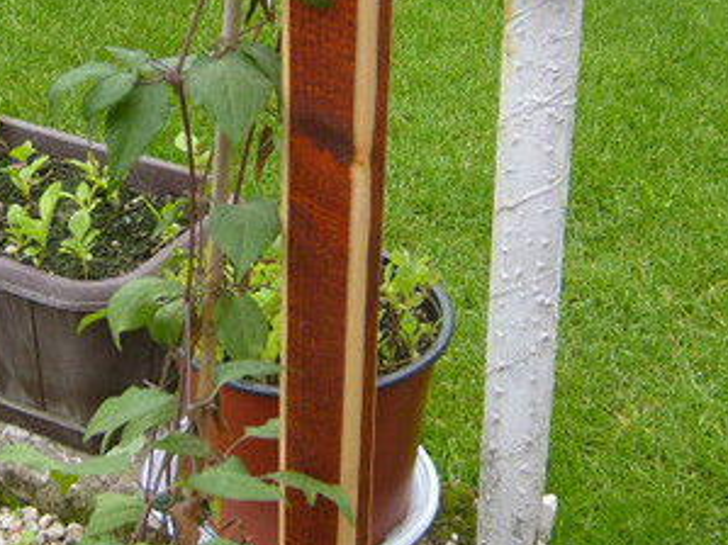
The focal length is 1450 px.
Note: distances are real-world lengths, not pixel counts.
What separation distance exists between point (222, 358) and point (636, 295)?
1204mm

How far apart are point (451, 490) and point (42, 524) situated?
71cm

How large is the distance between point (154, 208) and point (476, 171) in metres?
0.99

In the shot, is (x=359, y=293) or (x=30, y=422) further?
(x=30, y=422)

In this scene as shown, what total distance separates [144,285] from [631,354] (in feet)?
4.56

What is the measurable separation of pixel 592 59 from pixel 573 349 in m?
1.27

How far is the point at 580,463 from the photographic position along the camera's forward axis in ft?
8.66

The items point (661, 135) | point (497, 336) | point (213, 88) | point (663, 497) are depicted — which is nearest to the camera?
point (213, 88)

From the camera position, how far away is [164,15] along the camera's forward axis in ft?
13.3

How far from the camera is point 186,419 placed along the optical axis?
6.56 feet

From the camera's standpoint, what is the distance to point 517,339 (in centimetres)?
200

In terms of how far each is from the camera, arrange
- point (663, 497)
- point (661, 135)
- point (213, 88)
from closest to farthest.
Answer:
point (213, 88)
point (663, 497)
point (661, 135)

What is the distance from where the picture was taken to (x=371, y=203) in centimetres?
148

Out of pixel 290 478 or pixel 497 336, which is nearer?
pixel 290 478

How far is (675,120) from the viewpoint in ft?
12.1

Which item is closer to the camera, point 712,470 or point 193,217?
point 193,217

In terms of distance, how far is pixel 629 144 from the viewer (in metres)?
3.58

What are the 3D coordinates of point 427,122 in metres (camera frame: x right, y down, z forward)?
(0.16, -0.38, 3.63)

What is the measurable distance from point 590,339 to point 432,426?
1.39 ft

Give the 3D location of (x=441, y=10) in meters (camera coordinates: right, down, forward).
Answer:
(0.22, -0.75, 4.15)

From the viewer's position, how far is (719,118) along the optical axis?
3.71 meters

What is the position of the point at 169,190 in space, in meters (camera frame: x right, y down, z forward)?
(-0.37, -0.16, 2.77)

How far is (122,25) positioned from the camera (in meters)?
3.98
